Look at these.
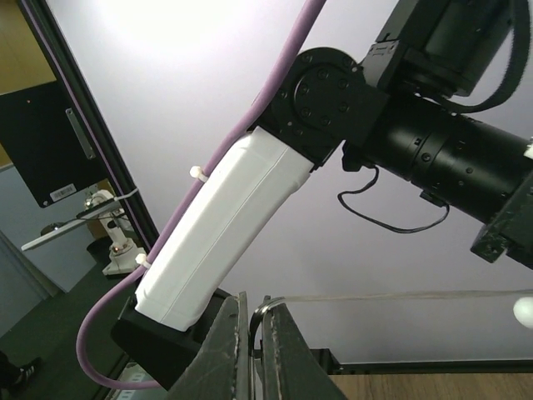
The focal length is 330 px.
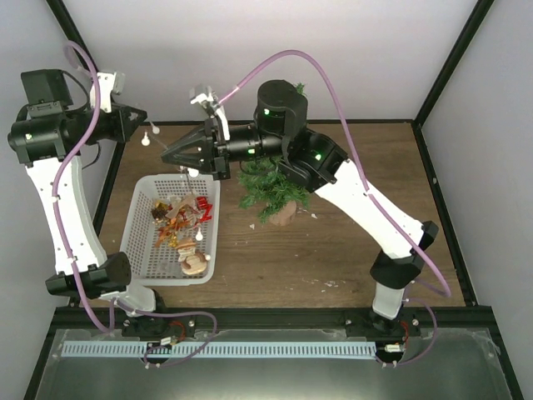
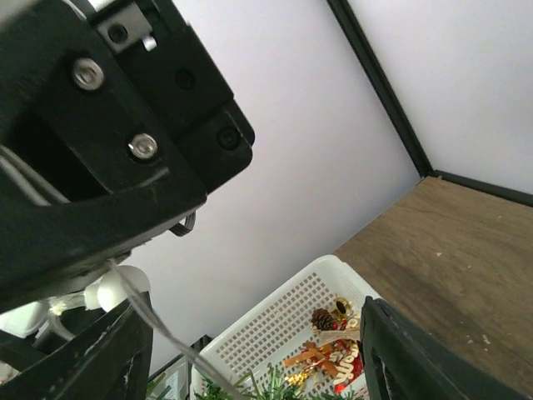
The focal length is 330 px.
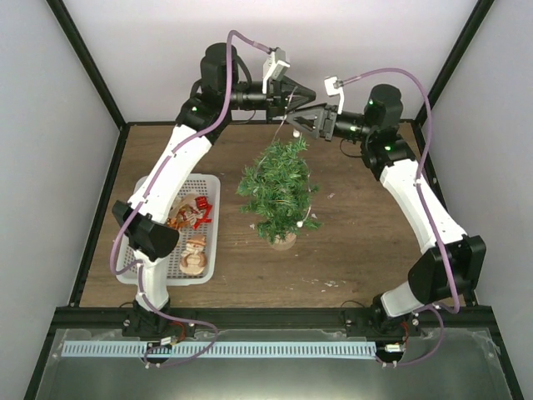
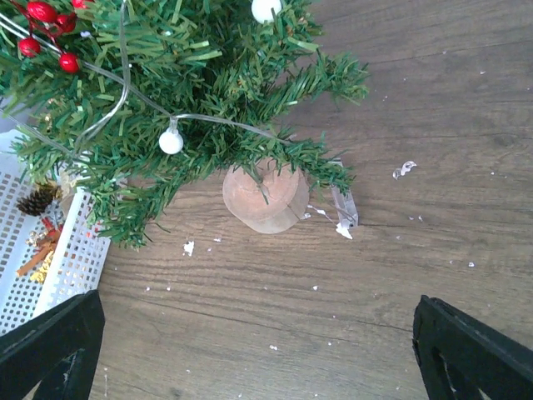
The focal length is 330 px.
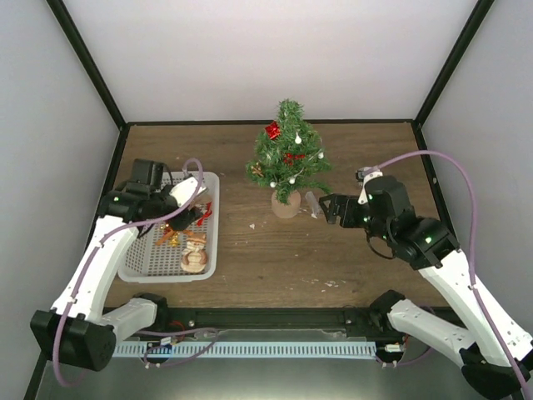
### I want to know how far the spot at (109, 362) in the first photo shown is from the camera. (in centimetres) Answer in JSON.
{"answer_cm": 91.3}

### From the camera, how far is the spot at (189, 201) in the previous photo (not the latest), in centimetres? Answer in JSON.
{"answer_cm": 46.6}

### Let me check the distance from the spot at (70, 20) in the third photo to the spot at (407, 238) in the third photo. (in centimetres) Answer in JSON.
{"answer_cm": 71.6}

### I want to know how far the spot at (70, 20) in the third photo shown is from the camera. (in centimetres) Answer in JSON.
{"answer_cm": 7.9}

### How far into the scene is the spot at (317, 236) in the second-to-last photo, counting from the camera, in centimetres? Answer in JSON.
{"answer_cm": 38.1}

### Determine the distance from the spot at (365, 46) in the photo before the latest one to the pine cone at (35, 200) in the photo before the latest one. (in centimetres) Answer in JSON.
{"answer_cm": 58.0}

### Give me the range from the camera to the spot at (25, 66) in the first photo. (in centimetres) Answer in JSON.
{"answer_cm": 293.0}

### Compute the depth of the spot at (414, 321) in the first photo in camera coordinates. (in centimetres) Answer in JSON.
{"answer_cm": 64.1}

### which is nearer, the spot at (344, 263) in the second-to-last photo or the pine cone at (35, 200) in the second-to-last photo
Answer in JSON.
{"answer": "spot at (344, 263) in the second-to-last photo"}

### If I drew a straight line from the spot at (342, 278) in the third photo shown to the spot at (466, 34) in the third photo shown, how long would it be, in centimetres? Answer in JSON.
{"answer_cm": 44.5}

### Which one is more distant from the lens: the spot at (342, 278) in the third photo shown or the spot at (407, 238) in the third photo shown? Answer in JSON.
{"answer": "spot at (407, 238) in the third photo shown"}

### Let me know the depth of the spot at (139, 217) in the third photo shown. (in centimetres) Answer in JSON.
{"answer_cm": 7.2}

